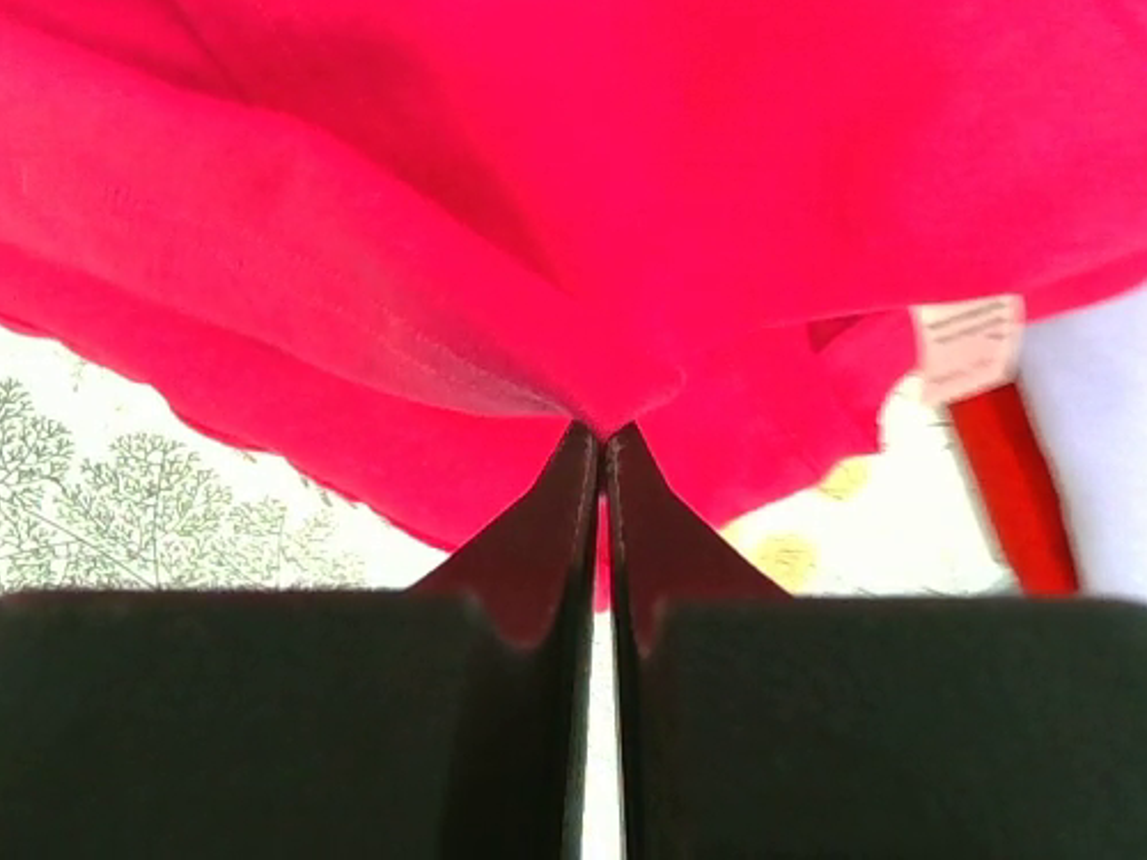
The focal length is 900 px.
### Compared to the red cloth seen at x=680, y=35, which way vertically is the white label in the image, down or up? Answer in JSON.
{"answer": "down"}

### From the camera's view, does the red cloth seen at x=680, y=35 sit to the right or to the left of the white label? Answer in JSON.
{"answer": "left"}

### Can you confirm whether the white label is wider than 0.06 m? Answer in JSON.
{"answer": false}

